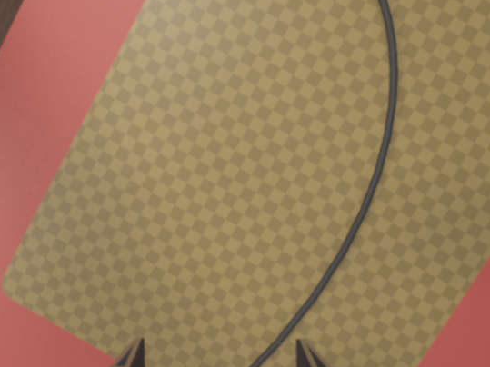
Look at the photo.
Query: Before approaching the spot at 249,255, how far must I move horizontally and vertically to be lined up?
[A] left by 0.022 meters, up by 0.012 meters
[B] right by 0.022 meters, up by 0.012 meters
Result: [B] right by 0.022 meters, up by 0.012 meters
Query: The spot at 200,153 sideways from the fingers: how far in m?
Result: Left by 0.013 meters
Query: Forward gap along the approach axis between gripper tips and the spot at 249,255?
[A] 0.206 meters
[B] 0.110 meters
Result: [B] 0.110 meters
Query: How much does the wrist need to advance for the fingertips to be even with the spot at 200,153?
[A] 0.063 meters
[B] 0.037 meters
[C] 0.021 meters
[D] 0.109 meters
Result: [D] 0.109 meters
